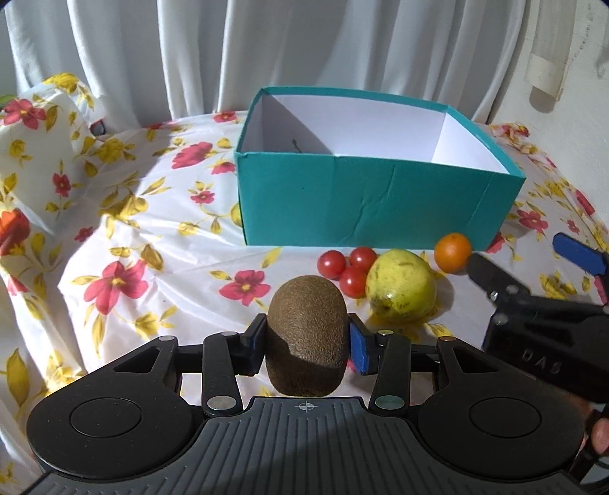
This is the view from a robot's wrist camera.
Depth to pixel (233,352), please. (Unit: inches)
3.8
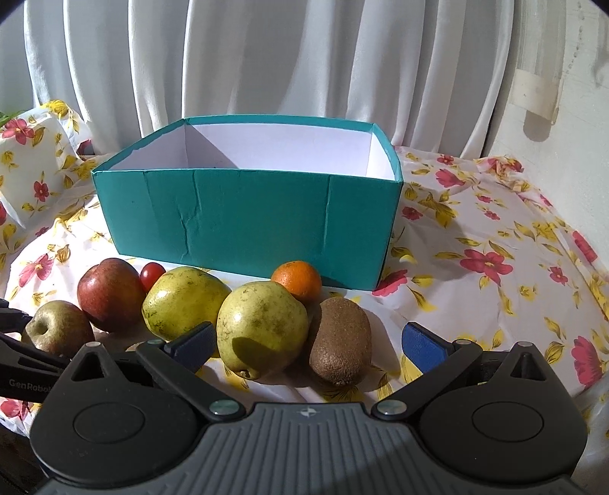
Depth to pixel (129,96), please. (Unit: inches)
18.4
